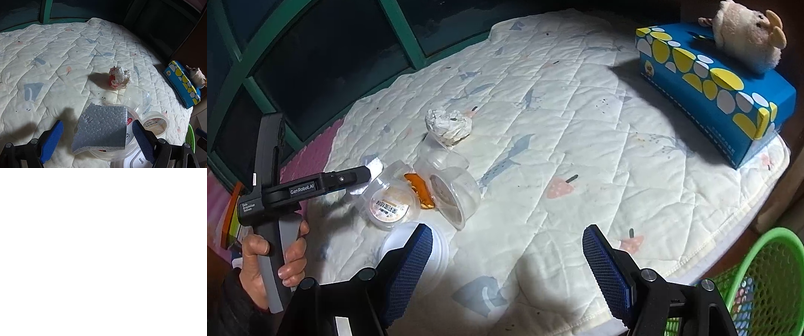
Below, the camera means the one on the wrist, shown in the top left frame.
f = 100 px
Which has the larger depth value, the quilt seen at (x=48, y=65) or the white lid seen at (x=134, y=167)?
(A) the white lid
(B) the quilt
B

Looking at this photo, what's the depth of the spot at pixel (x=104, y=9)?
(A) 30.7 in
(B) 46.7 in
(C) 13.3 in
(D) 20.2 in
D

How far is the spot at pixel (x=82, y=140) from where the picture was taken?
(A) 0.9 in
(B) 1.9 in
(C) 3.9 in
C

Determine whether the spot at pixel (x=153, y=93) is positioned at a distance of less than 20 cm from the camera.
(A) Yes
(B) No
B

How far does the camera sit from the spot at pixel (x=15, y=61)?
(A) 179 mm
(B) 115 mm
A

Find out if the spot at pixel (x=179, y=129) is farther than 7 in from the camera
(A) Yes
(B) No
A

